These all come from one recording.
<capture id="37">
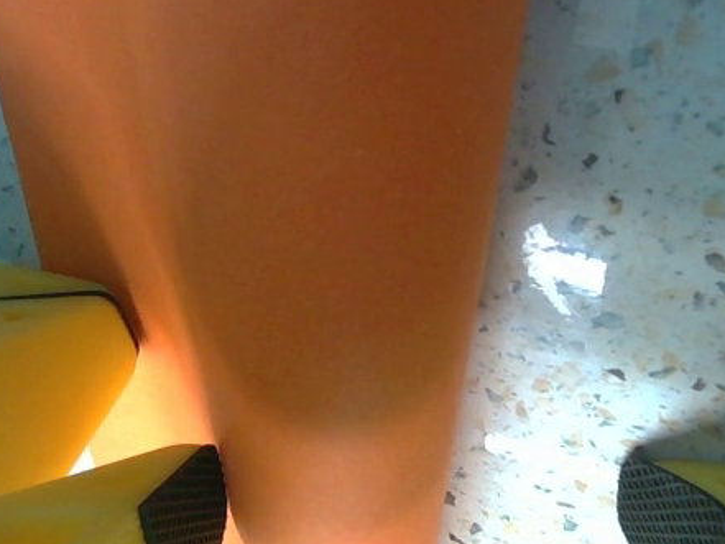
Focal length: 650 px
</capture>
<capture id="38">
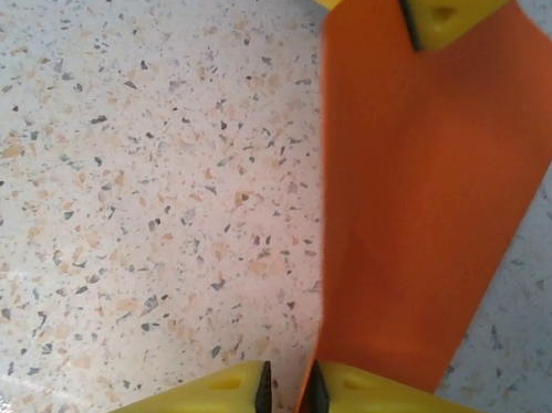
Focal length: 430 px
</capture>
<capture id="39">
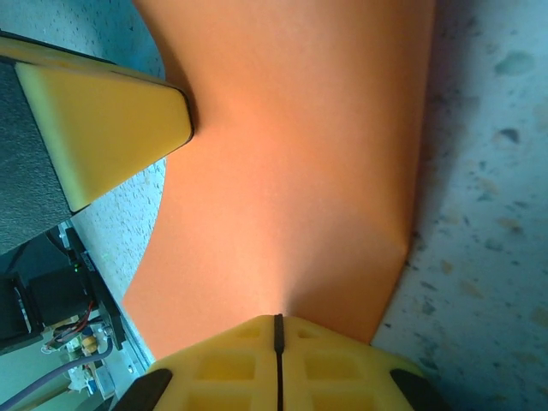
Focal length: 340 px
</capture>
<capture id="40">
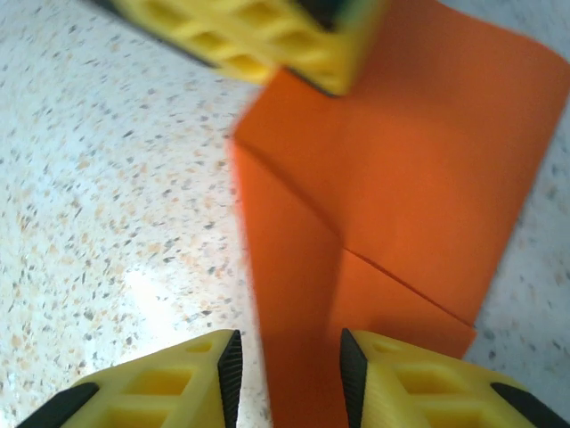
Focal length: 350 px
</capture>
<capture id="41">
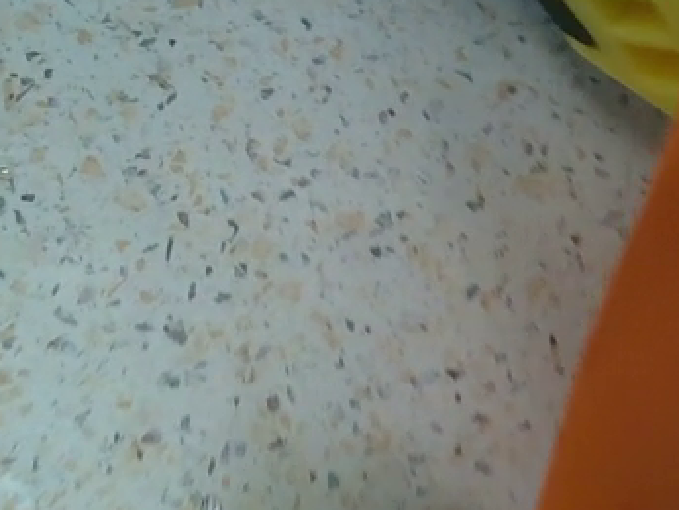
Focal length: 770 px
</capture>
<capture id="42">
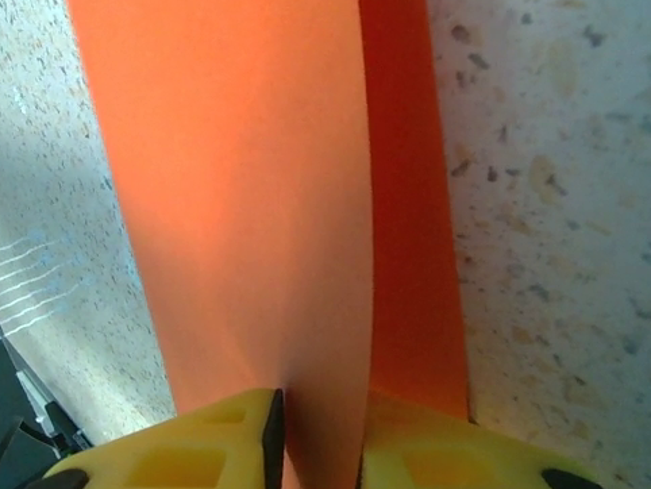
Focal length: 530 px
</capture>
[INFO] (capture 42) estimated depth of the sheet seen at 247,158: 9.3 cm
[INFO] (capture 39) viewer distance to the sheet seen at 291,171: 7.5 cm
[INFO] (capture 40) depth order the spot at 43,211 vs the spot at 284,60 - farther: the spot at 43,211
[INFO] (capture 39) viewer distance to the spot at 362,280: 6.8 cm
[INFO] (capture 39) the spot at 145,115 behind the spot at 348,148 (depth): 2.8 cm
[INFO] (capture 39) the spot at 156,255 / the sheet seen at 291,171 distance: 12.9 cm
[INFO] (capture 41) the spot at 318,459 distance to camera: 13.0 cm
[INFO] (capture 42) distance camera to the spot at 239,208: 10.1 cm
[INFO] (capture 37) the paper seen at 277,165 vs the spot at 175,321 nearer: the paper seen at 277,165
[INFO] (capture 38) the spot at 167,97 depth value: 13.1 cm
